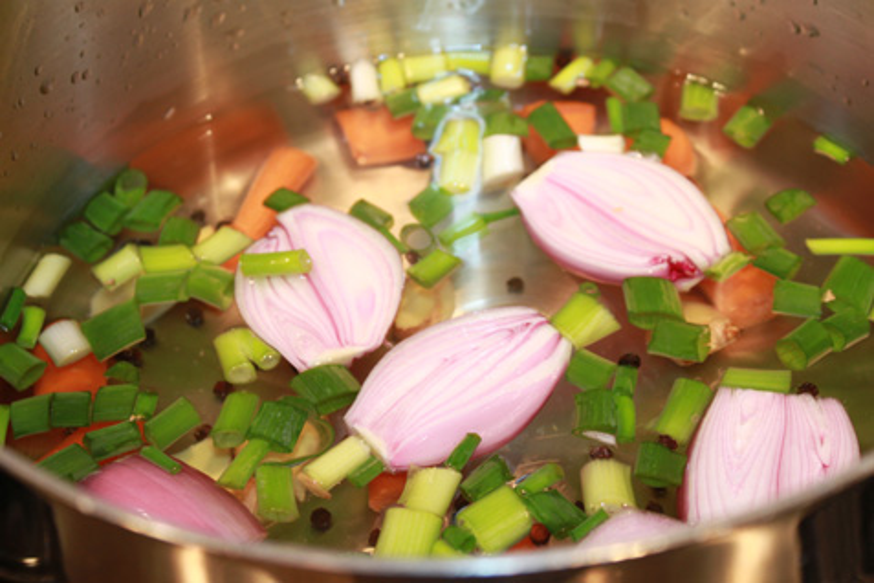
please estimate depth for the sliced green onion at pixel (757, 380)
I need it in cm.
37.2 centimeters

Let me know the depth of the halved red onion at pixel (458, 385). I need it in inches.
14.5 inches

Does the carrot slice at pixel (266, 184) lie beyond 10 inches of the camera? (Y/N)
Y

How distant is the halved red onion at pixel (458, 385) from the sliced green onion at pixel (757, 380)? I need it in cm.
7.1 centimeters

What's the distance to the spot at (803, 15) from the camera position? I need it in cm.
42.3 centimeters

